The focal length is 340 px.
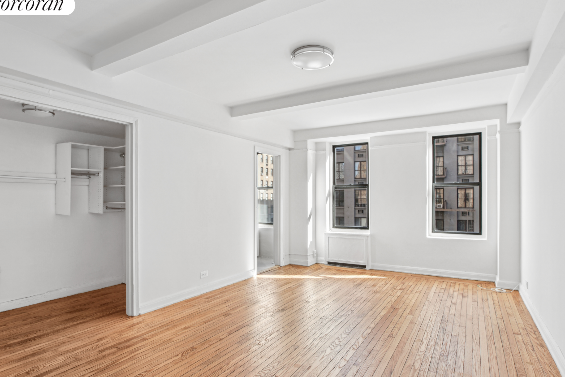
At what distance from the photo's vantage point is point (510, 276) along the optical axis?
15.8ft

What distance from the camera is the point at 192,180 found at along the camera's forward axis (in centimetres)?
477

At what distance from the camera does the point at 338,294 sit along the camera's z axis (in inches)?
186

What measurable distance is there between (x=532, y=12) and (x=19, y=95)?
428cm

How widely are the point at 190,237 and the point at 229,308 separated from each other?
1137mm

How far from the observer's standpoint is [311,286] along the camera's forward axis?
5212 millimetres

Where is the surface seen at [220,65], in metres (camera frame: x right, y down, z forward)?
(-0.65, -1.29, 3.64)

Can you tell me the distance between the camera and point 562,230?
2.62 m

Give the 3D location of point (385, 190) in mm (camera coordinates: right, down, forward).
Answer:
(1922, 40, 6263)

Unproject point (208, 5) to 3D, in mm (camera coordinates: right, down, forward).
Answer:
(-523, -1292, 2472)

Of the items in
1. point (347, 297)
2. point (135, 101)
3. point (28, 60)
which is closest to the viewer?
point (28, 60)

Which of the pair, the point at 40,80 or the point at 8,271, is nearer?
the point at 40,80

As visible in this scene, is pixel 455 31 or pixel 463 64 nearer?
pixel 455 31

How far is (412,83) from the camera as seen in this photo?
3700 mm

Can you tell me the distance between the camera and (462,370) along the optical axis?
260cm

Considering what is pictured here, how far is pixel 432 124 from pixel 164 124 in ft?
13.6

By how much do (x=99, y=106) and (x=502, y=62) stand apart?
13.6 ft

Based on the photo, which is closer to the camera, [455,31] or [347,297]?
[455,31]

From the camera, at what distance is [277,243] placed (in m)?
6.77

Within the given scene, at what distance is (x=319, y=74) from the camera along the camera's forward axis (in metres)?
3.84

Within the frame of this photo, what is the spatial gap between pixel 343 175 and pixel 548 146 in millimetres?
4102

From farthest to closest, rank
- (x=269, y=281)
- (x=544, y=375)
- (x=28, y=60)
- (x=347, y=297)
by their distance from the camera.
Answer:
(x=269, y=281) > (x=347, y=297) > (x=28, y=60) > (x=544, y=375)

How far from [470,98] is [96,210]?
18.7 feet
